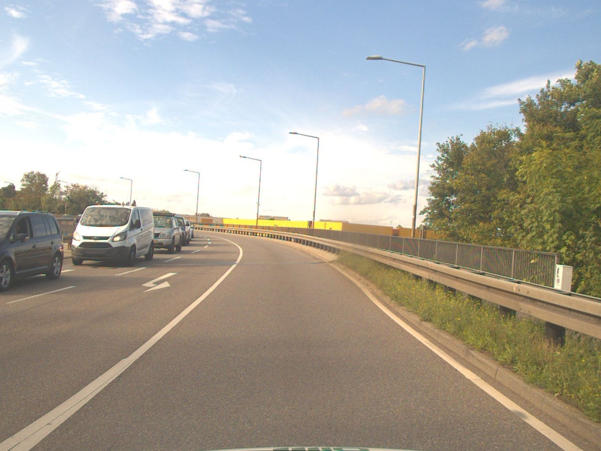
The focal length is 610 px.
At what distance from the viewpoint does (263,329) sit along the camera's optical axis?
8.79 meters

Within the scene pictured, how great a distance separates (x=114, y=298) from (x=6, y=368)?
5.65 meters

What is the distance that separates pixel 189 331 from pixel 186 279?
7856 millimetres

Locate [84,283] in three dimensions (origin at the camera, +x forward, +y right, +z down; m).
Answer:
(14.28, -5.12, 1.32)

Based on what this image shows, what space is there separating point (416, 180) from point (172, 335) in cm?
2063

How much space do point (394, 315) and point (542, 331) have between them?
3.38 meters

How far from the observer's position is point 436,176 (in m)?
28.9

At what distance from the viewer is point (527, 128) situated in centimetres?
2325

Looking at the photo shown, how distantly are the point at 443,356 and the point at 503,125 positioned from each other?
63.6 feet

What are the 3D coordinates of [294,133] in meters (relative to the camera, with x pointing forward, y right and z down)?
(51.61, -0.50, -7.43)

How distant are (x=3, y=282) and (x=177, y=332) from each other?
18.9ft

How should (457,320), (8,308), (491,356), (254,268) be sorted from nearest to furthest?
(491,356)
(457,320)
(8,308)
(254,268)

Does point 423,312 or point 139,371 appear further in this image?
point 423,312

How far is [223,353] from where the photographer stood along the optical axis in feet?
23.5

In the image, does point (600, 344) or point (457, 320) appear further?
point (457, 320)

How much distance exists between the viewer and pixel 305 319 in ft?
31.9

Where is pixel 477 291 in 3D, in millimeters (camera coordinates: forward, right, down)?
(8359, 2431, 864)

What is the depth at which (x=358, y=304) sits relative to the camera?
1172 cm

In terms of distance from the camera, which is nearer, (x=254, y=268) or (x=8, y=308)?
(x=8, y=308)

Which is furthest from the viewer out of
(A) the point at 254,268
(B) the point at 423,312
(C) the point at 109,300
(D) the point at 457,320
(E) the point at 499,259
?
(A) the point at 254,268

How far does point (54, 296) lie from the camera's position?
11.9 meters

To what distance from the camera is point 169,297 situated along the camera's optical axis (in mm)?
12264

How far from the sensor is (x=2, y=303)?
10.7 metres
